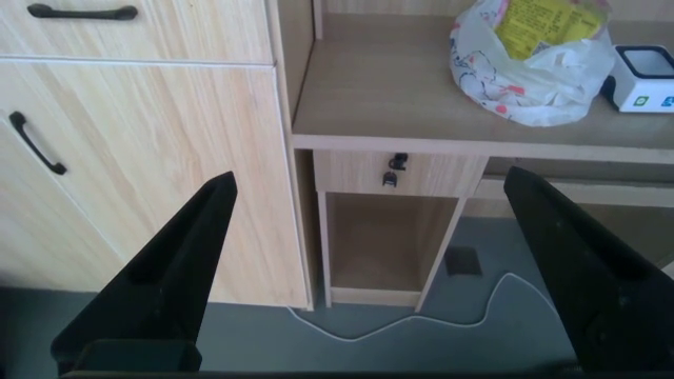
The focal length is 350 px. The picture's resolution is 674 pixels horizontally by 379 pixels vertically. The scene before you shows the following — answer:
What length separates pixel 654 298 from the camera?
2.88 inches

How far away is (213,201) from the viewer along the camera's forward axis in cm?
11.2

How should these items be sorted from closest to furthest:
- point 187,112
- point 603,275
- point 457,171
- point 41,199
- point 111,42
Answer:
1. point 603,275
2. point 111,42
3. point 187,112
4. point 457,171
5. point 41,199

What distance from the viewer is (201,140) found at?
0.529 meters

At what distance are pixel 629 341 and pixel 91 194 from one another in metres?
0.772

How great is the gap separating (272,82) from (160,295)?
415 millimetres

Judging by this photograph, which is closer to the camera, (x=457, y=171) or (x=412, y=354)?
(x=457, y=171)

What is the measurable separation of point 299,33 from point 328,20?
0.844 feet

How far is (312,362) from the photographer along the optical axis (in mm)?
946

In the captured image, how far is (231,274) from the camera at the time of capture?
32.78 inches

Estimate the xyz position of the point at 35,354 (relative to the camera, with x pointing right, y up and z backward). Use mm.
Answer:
(-832, -434, -940)

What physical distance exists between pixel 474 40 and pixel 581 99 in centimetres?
18.5

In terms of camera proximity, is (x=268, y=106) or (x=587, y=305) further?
(x=268, y=106)

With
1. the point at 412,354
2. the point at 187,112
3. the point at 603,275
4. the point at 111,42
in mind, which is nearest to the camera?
the point at 603,275

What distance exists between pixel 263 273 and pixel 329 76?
47.7 cm

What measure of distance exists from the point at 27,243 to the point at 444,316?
3.620 feet

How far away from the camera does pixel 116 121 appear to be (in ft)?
1.668

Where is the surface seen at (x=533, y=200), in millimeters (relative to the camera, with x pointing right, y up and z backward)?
(64, -1, -112)

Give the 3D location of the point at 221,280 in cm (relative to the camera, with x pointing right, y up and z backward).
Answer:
(-29.1, -21.2, -85.9)

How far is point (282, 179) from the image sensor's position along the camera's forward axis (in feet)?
1.919

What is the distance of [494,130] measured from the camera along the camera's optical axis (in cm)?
53.3

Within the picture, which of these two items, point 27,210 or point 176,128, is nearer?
point 176,128

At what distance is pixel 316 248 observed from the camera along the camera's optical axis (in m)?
0.879
